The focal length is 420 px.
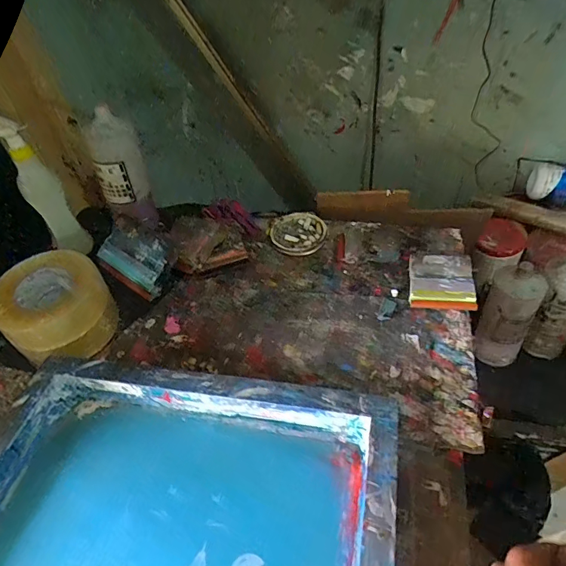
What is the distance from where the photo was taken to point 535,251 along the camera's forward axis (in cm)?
83.2

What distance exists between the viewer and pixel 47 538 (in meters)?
0.437

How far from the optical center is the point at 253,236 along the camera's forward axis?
759 mm

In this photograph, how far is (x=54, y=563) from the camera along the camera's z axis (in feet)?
1.376

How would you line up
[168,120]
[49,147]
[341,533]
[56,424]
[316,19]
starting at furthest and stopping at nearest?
[168,120] → [49,147] → [316,19] → [56,424] → [341,533]

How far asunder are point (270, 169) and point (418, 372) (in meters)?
0.684

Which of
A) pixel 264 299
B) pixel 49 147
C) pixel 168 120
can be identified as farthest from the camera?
pixel 168 120

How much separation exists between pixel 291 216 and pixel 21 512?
569mm

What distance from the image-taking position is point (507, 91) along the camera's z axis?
77.3cm

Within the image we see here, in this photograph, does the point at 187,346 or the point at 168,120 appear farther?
the point at 168,120

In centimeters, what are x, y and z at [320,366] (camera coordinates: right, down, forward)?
(4.9, 11.0, 55.2)

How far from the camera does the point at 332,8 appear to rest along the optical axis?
71.4cm

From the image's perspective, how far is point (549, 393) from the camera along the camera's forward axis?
79.1cm

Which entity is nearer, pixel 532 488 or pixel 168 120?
pixel 532 488

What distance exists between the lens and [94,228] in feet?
2.770

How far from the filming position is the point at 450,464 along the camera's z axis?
44.9cm

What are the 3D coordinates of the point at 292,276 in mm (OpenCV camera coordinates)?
(16, -10, 672)

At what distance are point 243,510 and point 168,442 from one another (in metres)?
0.124

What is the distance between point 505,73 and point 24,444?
38.35 inches

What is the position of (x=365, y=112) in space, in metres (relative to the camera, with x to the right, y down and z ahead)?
(0.177, -0.365, 0.896)

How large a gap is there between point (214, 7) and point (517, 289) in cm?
76.7

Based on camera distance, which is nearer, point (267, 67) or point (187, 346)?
point (187, 346)

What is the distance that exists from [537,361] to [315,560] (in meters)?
0.629
